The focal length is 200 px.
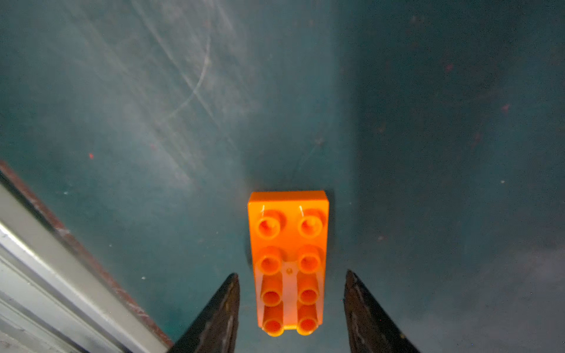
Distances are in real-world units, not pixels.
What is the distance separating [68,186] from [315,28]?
4.44 inches

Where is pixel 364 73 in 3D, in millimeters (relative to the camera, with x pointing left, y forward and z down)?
(-27, 67, -32)

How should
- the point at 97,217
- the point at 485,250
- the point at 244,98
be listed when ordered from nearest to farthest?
1. the point at 244,98
2. the point at 97,217
3. the point at 485,250

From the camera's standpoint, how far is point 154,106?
0.069 m

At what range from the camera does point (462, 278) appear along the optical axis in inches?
4.95

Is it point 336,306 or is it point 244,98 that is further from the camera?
point 336,306

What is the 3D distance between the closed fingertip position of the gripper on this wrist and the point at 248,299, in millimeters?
46

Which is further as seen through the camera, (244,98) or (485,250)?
(485,250)

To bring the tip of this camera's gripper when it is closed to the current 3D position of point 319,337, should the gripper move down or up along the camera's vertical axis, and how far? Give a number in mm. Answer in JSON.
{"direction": "down", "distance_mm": 68}

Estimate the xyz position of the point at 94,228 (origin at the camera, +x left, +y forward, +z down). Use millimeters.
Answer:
(90, 94, 24)

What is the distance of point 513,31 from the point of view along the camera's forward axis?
0.206 ft

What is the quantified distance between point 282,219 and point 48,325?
179mm

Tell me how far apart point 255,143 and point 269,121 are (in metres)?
0.010

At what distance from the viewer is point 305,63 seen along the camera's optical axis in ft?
0.213

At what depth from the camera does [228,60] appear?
64mm

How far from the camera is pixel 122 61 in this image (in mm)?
62

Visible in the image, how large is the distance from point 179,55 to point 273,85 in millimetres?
31

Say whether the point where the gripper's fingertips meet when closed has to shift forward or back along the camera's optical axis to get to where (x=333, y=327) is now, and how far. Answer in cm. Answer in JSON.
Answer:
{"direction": "forward", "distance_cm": 5.3}

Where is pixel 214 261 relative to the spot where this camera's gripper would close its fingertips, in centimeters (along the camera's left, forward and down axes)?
(3.9, 1.4, -0.6)

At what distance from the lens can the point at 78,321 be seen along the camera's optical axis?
12.8 cm

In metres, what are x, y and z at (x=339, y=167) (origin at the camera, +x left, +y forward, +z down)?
(-0.024, 0.084, -0.003)

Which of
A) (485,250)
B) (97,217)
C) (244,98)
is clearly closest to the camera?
(244,98)

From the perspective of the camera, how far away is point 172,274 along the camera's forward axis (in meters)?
0.113

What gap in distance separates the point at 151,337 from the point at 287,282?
131mm

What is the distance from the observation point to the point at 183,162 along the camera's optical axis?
80 millimetres

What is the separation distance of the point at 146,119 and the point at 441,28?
0.336 ft

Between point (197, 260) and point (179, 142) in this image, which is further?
point (197, 260)
